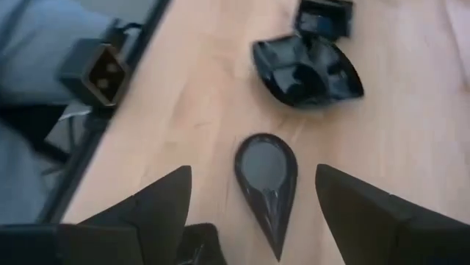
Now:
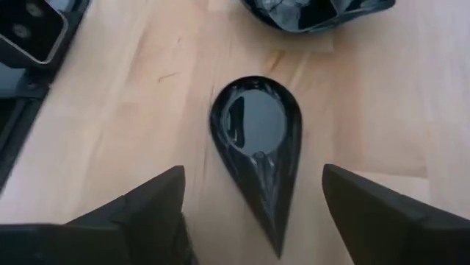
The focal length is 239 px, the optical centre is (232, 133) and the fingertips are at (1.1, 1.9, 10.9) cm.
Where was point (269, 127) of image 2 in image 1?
[275, 172]
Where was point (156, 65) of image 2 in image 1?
[193, 114]
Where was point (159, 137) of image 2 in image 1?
[195, 171]
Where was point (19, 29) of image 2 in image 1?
[101, 82]
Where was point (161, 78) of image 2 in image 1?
[197, 125]
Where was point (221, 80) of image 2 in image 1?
[241, 132]
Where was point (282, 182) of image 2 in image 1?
[282, 210]
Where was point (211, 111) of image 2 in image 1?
[234, 155]
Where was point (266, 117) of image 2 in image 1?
[273, 163]
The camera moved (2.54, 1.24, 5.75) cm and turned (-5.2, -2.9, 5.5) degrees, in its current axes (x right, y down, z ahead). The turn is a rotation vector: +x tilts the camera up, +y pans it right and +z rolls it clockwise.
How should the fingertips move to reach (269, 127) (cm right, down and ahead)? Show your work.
In image 1: (275, 172)
Lens distortion: small
Corrected for the turn = (275, 172) rotated by (5.2, 2.9, -5.5) degrees = (290, 145)
Parallax in x = 290 - 269 = 21 px
Pixels from centre = 290 - 232 = 58 px
Depth = (focal length * move right - pixels from centre * move ahead) / parallax = (239 * 2.54 - 58 * 5.75) / 21 = (607.06 - 333.5) / 21 = 273.56 / 21 = 13.0 cm
Right of the camera = (x - centre x) * depth / focal length = (269 - 232) * 13.0 / 239 = 2.0 cm
Down from the camera = (y - centre y) * depth / focal length = (127 - 133) * 13.0 / 239 = -0.3 cm
From the fingertips = (right, down, depth) - fingertips = (2.0, -0.3, 13.0) - (1.1, 1.9, 10.9) = (0.9, -2.2, 2.1) cm
If I closed now, would that point be between the fingertips? no
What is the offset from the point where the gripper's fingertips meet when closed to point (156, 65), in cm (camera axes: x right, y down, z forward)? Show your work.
In image 1: (193, 114)
Lens distortion: small
Corrected for the turn = (193, 114) rotated by (5.2, 2.9, -5.5) degrees = (202, 95)
Parallax in x = 202 - 156 = 46 px
Pixels from centre = 202 - 232 = -30 px
Depth = (focal length * move right - pixels from centre * move ahead) / parallax = (239 * 2.54 - (-30) * 5.75) / 46 = (607.06 - (-172.5)) / 46 = 779.56 / 46 = 16.9 cm
Right of the camera = (x - centre x) * depth / focal length = (156 - 232) * 16.9 / 239 = -5.4 cm
Down from the camera = (y - centre y) * depth / focal length = (65 - 133) * 16.9 / 239 = -4.8 cm
From the fingertips = (right, down, depth) - fingertips = (-5.4, -4.8, 16.9) - (1.1, 1.9, 10.9) = (-6.5, -6.7, 6.0) cm
If I closed now, would that point be between the fingertips? no
